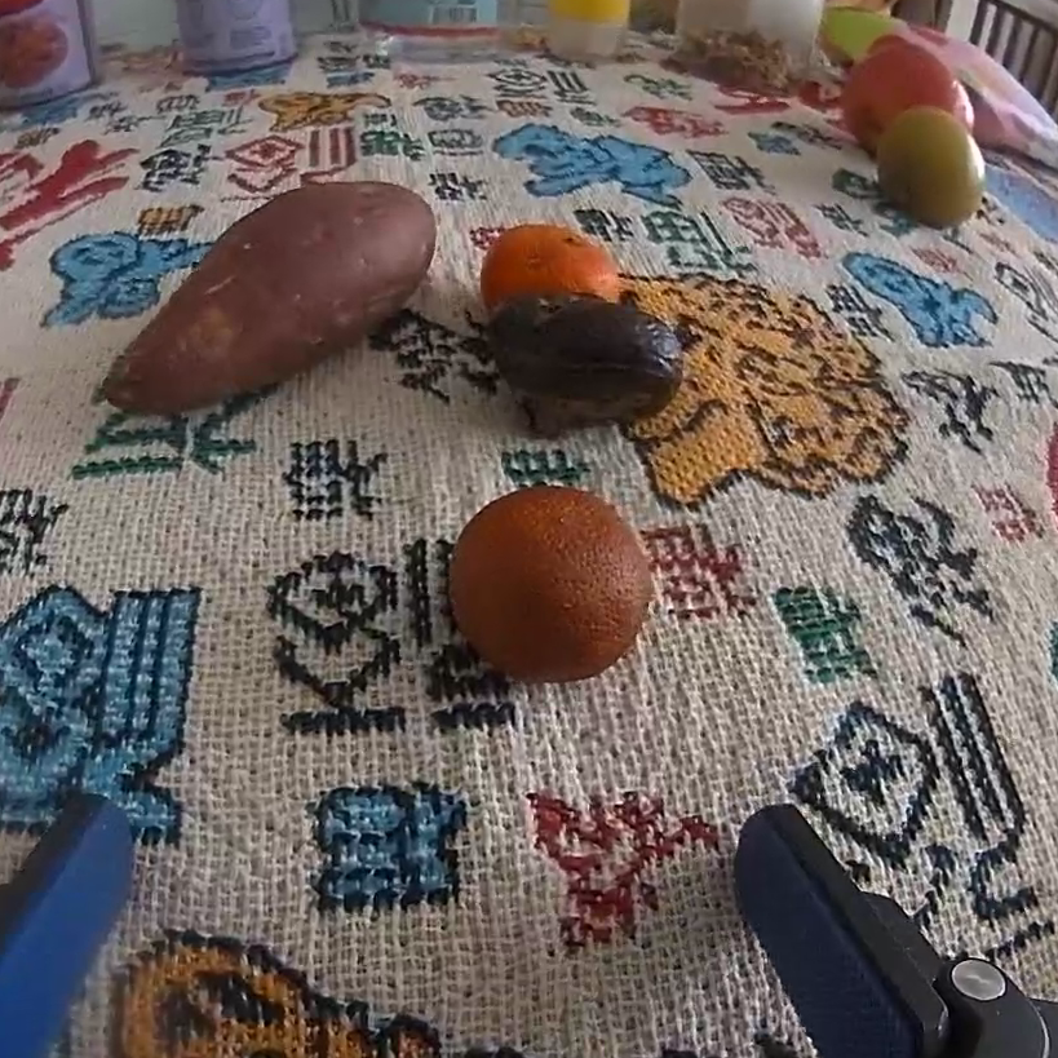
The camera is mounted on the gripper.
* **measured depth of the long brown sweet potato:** 15.9 centimeters
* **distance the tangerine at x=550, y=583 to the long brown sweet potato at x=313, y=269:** 9.1 centimeters
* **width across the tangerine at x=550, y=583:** 3.1 centimeters
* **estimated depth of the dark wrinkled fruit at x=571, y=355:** 14.9 centimeters
